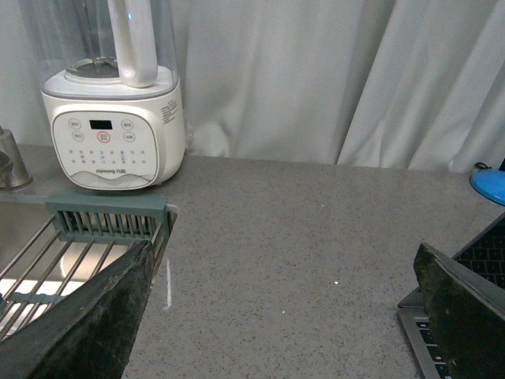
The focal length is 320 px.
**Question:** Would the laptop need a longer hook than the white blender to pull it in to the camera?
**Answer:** no

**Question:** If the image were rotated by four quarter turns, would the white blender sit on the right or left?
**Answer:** left

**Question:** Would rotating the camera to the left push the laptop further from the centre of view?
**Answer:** yes

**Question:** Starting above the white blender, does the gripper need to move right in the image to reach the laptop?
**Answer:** yes

